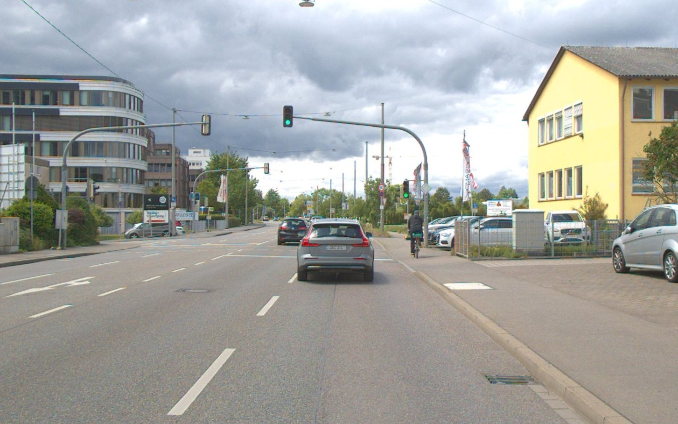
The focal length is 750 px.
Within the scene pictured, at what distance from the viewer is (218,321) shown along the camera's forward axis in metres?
11.6

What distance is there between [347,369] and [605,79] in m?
33.5

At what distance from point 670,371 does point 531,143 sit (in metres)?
43.7

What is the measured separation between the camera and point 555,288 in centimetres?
1558

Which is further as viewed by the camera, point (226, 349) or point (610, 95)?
point (610, 95)

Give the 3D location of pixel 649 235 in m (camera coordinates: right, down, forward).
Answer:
(6.92, 0.49, 16.61)

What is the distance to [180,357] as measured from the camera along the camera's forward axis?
851 centimetres

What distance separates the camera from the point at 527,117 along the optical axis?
163ft

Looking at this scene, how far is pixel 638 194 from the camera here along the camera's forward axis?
1415 inches

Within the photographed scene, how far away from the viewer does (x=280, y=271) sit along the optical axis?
22.4 metres

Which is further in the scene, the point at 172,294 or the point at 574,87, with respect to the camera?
the point at 574,87

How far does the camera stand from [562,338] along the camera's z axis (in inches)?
362

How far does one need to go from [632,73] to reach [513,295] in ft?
87.2

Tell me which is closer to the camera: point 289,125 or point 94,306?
point 94,306

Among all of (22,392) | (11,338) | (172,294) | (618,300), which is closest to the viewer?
(22,392)

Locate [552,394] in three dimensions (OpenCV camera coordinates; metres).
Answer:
(1.95, 1.59, 6.82)

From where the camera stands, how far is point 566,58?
43.1m

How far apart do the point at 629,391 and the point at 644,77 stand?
3252cm

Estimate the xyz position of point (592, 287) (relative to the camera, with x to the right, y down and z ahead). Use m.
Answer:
(5.27, 1.49, 15.49)

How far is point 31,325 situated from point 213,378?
468 cm

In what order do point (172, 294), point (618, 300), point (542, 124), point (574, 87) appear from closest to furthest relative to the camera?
point (618, 300) < point (172, 294) < point (574, 87) < point (542, 124)

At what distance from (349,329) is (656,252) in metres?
8.77

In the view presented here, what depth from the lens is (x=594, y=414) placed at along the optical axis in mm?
5837
